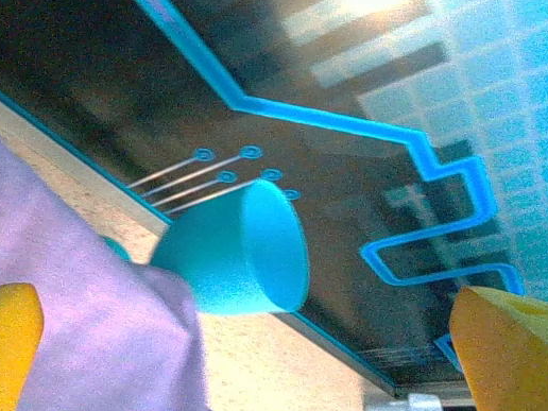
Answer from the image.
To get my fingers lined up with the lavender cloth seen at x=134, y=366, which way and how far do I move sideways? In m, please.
Estimate: 0.051 m to the left.

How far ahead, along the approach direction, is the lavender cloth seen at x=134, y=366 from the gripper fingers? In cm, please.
Looks like 5.8 cm.

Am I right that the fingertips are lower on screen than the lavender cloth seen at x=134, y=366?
No.

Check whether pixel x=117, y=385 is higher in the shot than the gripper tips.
No.

